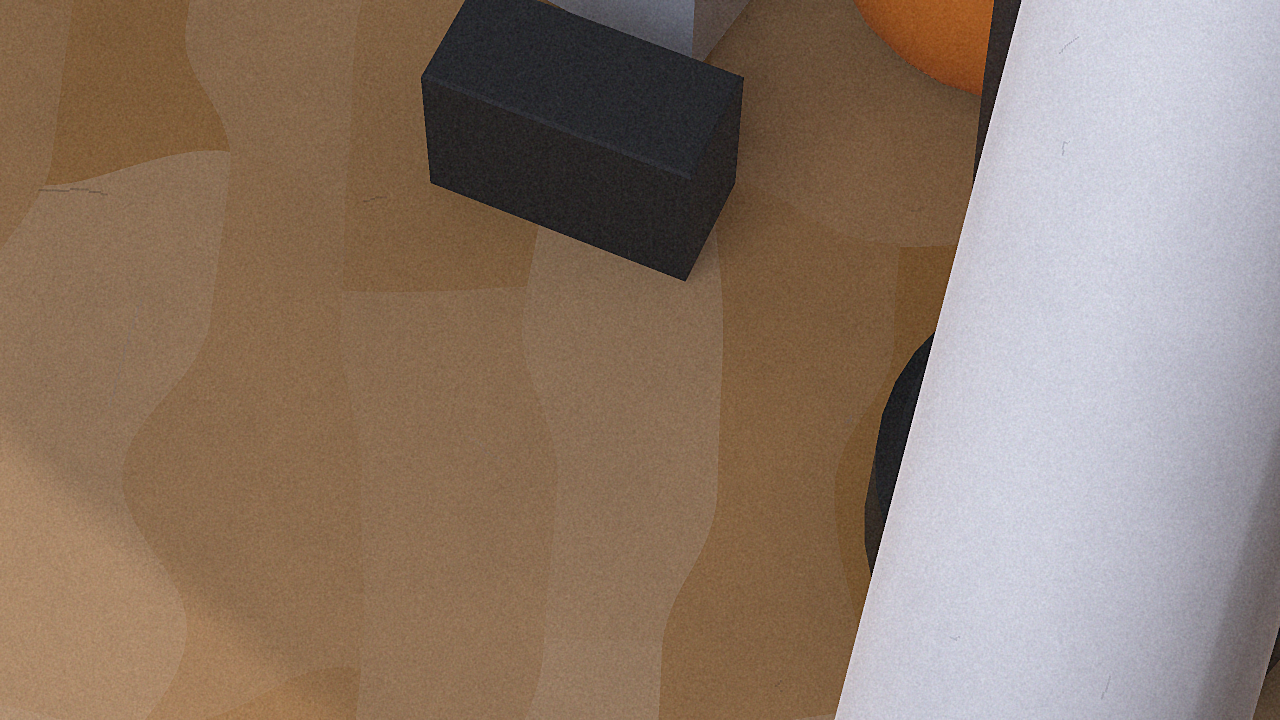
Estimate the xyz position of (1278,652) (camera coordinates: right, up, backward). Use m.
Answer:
(0.126, -0.058, -0.572)

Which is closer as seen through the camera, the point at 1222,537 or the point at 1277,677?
the point at 1222,537

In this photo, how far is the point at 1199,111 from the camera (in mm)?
351

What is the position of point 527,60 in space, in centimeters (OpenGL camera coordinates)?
(-2.3, 6.2, -60.4)

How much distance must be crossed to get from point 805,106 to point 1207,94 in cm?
30.3

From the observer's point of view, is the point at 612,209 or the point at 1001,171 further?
the point at 612,209

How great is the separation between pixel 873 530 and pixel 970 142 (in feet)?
0.357

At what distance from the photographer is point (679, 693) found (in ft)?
1.915

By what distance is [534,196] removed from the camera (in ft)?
2.049

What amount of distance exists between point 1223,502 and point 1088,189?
1.69 inches

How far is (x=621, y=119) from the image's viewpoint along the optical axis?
598 millimetres

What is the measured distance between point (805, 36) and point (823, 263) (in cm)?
6.0

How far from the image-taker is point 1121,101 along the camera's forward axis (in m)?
0.355

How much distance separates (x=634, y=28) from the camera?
0.650 metres

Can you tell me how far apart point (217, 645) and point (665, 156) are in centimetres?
13.5

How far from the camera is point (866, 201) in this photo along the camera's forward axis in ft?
2.098

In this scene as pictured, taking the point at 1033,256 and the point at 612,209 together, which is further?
the point at 612,209

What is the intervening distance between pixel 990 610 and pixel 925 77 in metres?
0.302

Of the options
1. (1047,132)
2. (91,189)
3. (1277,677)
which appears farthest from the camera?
(91,189)

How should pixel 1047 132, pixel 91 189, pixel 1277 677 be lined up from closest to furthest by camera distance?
pixel 1047 132 < pixel 1277 677 < pixel 91 189

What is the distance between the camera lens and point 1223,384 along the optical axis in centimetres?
35.8

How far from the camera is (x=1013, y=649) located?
0.368 meters

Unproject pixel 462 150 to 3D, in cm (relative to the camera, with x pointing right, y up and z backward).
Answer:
(-3.8, 4.5, -62.1)
